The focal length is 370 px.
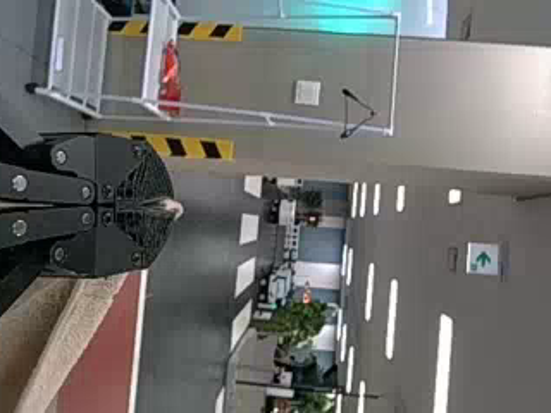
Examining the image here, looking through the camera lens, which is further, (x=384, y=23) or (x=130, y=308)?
(x=130, y=308)

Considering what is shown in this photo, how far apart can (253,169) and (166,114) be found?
691mm

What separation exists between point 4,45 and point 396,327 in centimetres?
576.4

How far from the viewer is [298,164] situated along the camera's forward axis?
2.033 meters

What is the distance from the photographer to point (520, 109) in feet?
5.855

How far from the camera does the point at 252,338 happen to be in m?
8.240

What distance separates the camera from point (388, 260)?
683.7cm

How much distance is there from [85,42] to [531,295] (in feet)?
9.680

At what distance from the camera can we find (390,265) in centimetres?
668.5

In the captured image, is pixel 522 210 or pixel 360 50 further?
pixel 522 210

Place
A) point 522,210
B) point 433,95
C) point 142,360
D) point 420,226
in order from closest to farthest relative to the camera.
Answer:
point 433,95, point 522,210, point 142,360, point 420,226

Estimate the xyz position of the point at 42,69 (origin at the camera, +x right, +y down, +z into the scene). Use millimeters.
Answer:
(-1031, -608, 1701)

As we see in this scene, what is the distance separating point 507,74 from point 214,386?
5.342 metres

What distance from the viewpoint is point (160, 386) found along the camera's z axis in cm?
348.9

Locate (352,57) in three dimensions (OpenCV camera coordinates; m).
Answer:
(0.398, -0.772, 1.901)

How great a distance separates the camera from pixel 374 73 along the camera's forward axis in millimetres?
1881

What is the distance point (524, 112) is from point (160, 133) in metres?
1.856

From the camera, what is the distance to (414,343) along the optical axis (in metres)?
4.784

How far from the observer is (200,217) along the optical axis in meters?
4.281

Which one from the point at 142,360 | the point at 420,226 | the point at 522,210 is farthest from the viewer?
the point at 420,226

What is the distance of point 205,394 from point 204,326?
1.072 meters

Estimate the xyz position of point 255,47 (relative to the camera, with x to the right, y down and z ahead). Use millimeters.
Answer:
(-101, -838, 1960)

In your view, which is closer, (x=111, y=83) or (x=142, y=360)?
(x=111, y=83)
